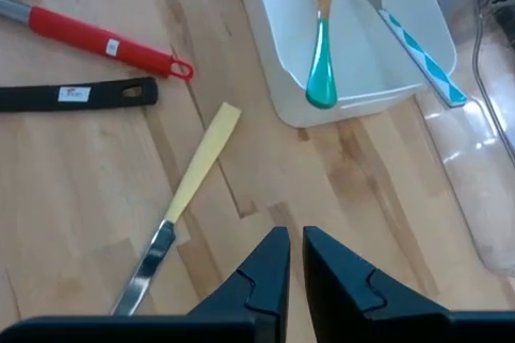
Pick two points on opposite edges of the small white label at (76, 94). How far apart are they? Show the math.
Real size ~ 2.3 cm
Endpoints: (59, 94), (89, 94)
Apparent size = 89 - 59 = 30 px
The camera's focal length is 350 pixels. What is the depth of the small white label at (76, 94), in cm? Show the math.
Distance = focal length * real size / apparent size = 350 * 2.3 / 30 = 26.8 cm
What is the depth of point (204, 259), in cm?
28.1
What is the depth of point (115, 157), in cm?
28.2
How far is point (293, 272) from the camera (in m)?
0.293
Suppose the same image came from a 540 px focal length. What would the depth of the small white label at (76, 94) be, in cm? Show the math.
Distance = focal length * real size / apparent size = 540 * 2.3 / 30 = 41.4 cm
